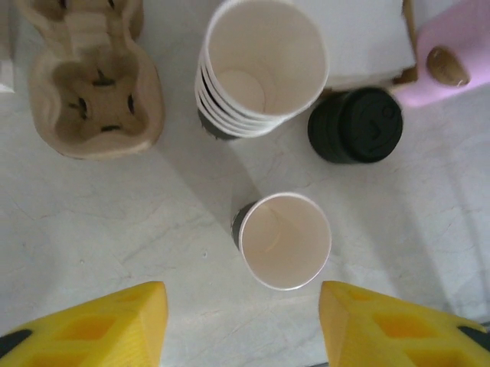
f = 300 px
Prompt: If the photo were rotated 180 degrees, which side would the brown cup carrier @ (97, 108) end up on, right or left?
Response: right

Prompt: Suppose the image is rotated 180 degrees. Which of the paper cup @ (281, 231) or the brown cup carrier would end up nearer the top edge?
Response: the paper cup

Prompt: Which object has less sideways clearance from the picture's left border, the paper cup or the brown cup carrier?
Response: the brown cup carrier

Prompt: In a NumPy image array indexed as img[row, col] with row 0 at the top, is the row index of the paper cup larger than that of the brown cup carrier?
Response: yes

